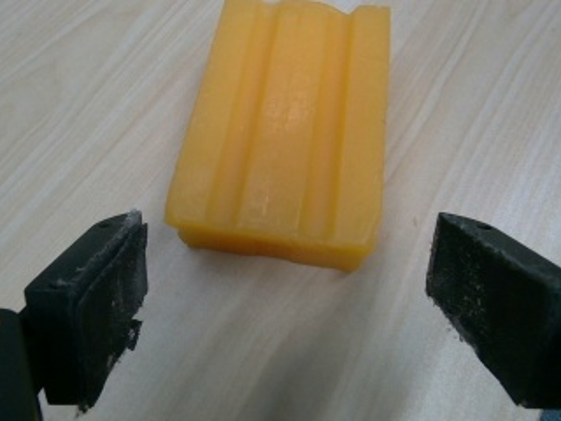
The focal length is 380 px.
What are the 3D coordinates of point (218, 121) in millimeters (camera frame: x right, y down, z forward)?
(-23, -32, 137)

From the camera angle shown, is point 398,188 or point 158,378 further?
point 398,188

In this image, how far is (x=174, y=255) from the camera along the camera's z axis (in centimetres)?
15.1

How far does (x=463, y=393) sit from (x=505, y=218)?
7.0 centimetres

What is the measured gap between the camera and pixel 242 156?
13.2 cm

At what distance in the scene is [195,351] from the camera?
0.138 metres

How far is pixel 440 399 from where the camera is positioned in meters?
0.132

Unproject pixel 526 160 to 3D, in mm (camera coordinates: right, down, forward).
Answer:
(104, -21, 167)

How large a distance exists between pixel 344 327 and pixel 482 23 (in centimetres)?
16.7

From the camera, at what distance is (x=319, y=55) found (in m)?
0.148

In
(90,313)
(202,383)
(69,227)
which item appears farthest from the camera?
(69,227)

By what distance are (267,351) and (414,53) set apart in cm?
15.5

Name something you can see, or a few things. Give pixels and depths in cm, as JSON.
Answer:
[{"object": "block", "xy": [286, 132], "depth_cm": 13.6}]

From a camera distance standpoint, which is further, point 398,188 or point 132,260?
point 398,188

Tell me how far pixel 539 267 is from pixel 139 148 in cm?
15.4

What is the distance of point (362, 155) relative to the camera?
5.20 inches

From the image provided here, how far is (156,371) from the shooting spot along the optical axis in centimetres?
13.5

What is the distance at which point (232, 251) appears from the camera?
148 millimetres
